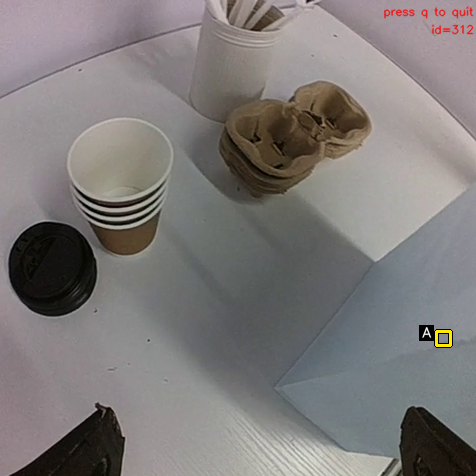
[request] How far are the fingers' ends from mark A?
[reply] about 9.0 centimeters
